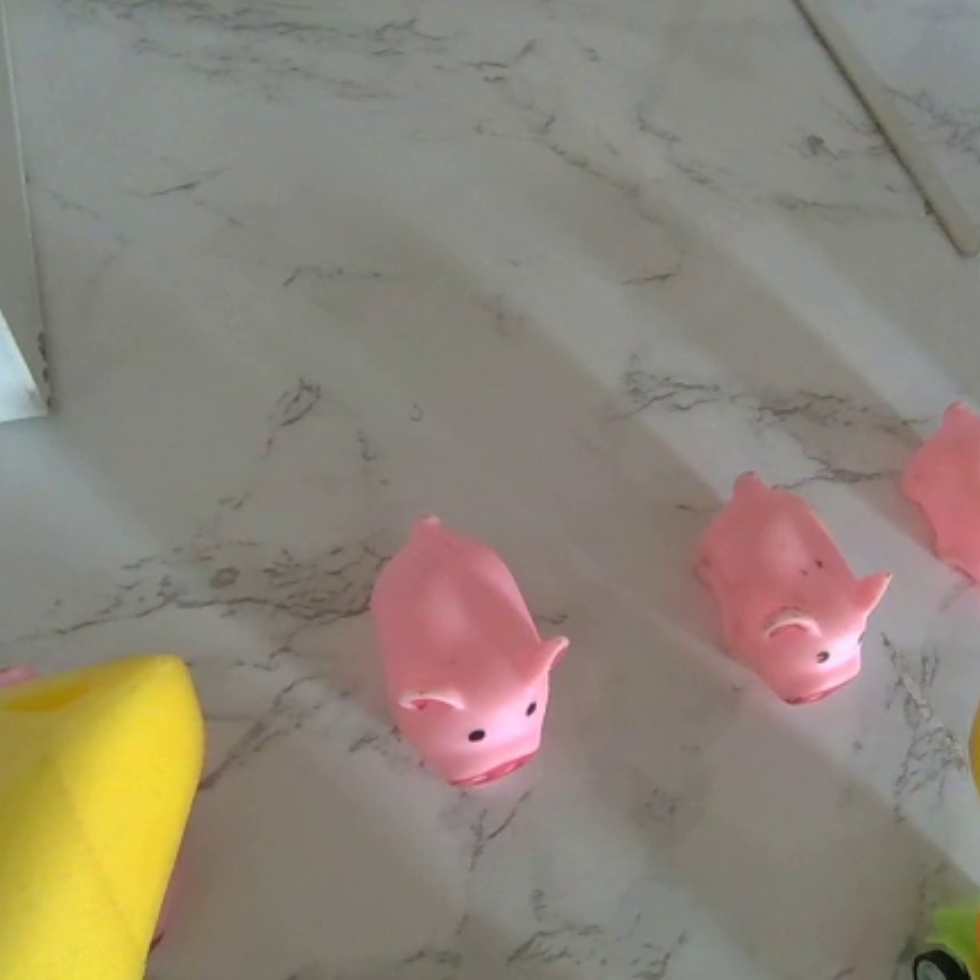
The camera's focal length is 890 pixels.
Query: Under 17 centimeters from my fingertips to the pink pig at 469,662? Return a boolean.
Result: true
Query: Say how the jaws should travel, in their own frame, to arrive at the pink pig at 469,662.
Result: left 2.2 centimeters, down 4.2 centimeters and forward 5.1 centimeters
